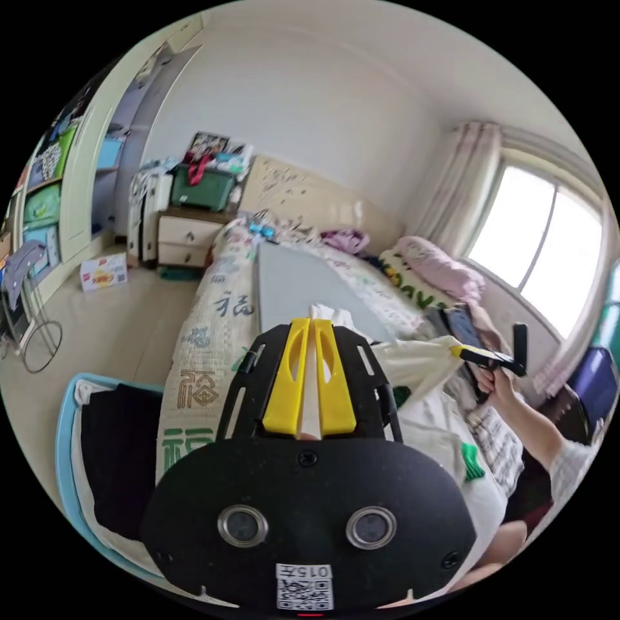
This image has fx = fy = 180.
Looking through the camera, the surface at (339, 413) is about 6 centimetres away.
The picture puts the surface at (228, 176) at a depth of 106 centimetres.
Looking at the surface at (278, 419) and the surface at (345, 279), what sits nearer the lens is the surface at (278, 419).
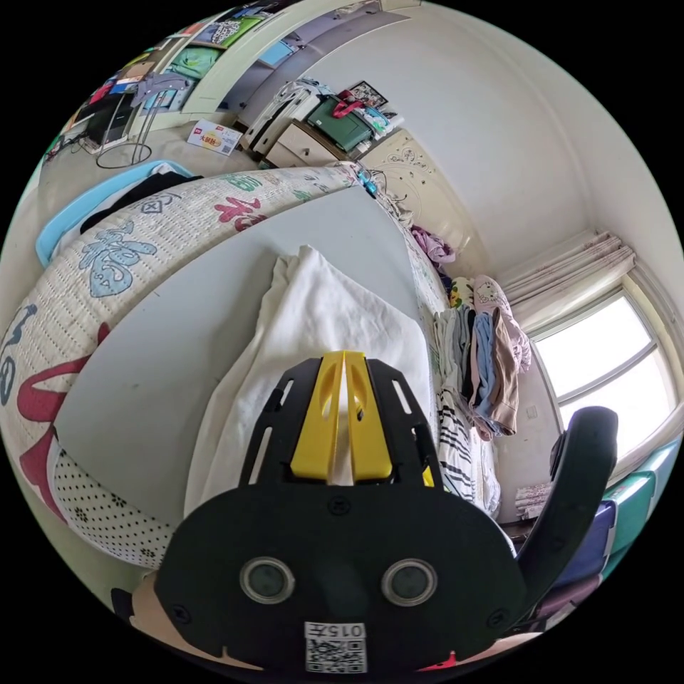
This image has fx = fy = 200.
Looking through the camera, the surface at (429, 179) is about 141 centimetres away.
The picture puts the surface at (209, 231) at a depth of 19 centimetres.
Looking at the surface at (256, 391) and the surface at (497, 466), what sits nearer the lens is the surface at (256, 391).
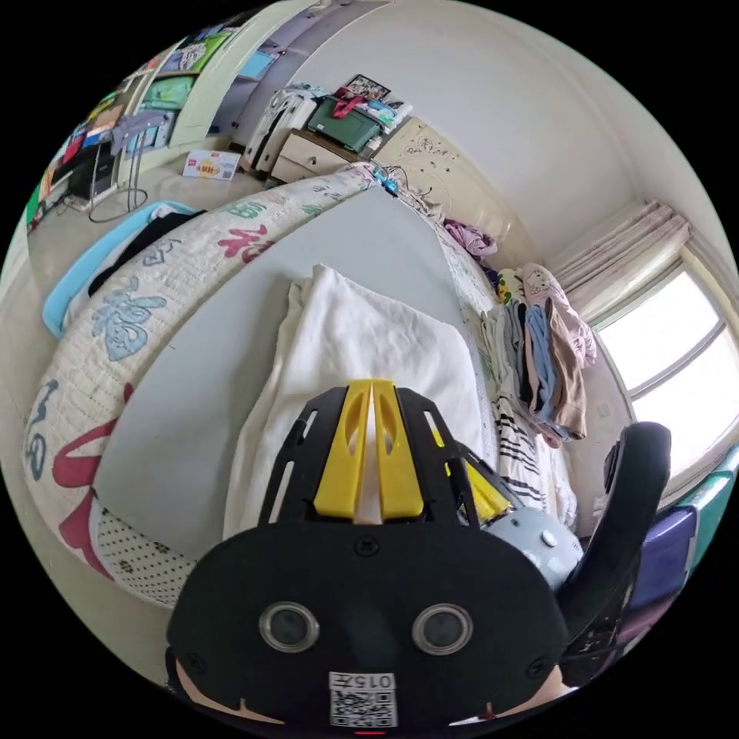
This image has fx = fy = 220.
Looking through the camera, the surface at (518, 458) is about 42 centimetres away.
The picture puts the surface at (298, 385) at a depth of 17 centimetres.
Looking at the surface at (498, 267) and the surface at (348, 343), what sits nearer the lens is the surface at (348, 343).
